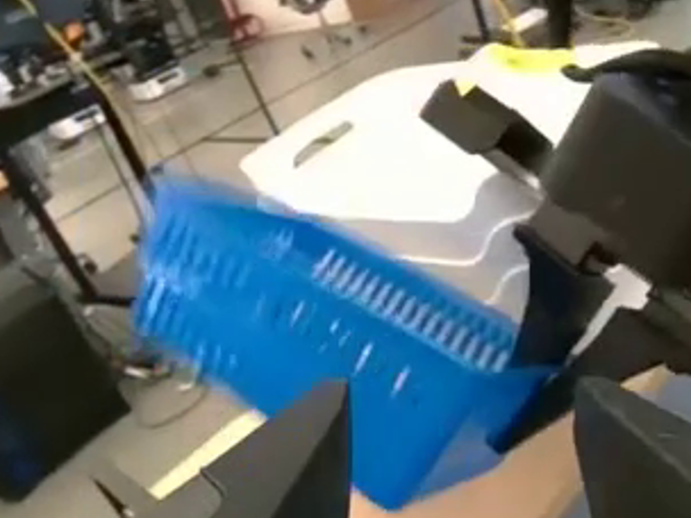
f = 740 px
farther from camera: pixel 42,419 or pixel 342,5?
pixel 342,5
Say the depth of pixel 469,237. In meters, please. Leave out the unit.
0.31
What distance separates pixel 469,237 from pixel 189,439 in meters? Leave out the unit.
2.03
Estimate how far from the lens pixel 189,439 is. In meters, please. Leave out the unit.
2.20
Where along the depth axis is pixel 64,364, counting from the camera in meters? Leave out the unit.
2.32
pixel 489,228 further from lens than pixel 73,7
no
